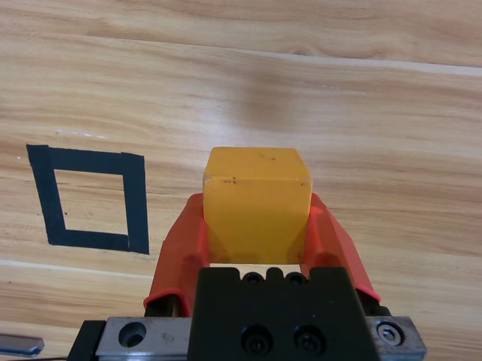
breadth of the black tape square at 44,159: 0.10 meters
